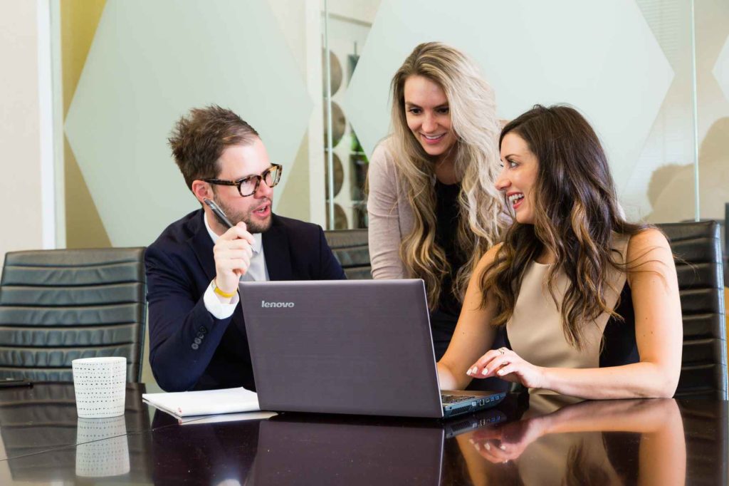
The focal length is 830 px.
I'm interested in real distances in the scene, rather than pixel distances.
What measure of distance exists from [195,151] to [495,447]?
4.21 feet

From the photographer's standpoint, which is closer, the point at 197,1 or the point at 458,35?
the point at 458,35

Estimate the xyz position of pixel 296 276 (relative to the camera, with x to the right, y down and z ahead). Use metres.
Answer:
(-0.18, 0.09, 2.16)

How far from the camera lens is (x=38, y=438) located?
143 centimetres

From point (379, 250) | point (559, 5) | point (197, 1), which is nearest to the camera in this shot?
point (379, 250)

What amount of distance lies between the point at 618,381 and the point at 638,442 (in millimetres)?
392

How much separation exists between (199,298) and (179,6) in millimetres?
2260

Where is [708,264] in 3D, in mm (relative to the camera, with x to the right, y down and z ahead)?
(811, 49, 1955)

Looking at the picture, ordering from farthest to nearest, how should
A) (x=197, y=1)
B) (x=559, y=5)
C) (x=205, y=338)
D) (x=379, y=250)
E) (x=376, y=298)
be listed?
(x=197, y=1) → (x=559, y=5) → (x=379, y=250) → (x=205, y=338) → (x=376, y=298)

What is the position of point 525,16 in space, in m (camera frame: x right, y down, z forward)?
(0.61, -0.85, 3.14)

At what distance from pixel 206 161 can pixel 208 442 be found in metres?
0.99

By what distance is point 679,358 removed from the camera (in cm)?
163

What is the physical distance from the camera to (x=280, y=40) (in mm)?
3660

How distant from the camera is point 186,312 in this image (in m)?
2.00

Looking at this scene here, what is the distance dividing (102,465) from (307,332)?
1.24 feet

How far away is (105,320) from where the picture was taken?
2619 mm

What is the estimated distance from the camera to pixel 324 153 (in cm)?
356

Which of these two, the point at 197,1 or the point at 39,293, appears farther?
the point at 197,1

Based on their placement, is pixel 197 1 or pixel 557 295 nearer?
pixel 557 295

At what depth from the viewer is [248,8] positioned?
3.74 metres

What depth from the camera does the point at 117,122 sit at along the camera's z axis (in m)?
4.05

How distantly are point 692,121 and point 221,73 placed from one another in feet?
6.72

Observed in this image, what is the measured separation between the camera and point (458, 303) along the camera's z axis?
7.73ft
